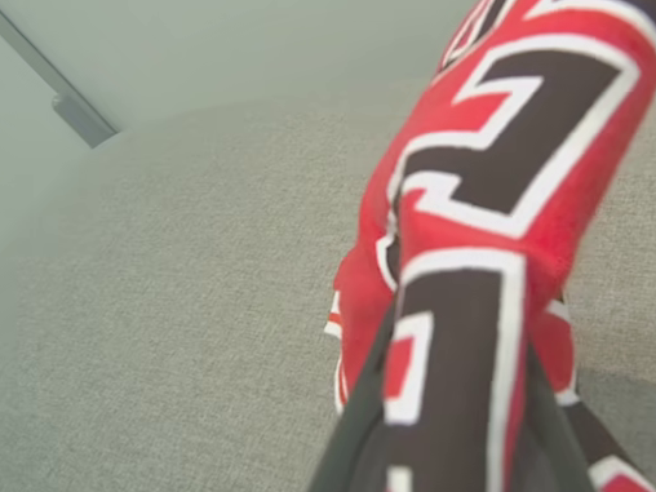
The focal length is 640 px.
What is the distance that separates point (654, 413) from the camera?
0.209m

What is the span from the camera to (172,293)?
0.411m

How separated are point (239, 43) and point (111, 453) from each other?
67.0cm

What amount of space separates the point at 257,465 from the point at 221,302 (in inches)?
4.41

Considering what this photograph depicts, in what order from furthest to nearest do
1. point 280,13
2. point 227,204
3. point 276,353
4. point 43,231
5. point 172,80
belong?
point 172,80, point 280,13, point 43,231, point 227,204, point 276,353

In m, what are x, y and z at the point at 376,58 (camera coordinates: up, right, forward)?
(0.239, 0.064, 0.802)

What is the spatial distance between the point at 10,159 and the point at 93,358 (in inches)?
34.46

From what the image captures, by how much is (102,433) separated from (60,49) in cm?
91.7

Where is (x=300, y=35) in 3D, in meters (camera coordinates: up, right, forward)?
(0.274, -0.033, 0.832)

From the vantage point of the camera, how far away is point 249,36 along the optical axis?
34.45 inches

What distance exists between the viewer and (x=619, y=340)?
0.762 ft

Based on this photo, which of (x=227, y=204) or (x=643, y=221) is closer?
(x=643, y=221)

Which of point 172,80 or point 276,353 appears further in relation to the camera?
point 172,80

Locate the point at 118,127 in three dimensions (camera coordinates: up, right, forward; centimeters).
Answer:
(22.3, -38.2, 124.8)

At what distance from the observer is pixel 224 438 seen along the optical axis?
313 mm

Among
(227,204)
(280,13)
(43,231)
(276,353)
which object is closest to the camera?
(276,353)

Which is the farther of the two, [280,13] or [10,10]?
[10,10]

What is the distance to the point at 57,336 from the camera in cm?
45.5

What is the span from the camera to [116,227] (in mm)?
513

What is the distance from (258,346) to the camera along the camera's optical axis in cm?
33.9

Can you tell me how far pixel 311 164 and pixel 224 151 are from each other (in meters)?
0.108

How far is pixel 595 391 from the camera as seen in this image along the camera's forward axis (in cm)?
22.5

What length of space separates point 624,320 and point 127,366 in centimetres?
27.9
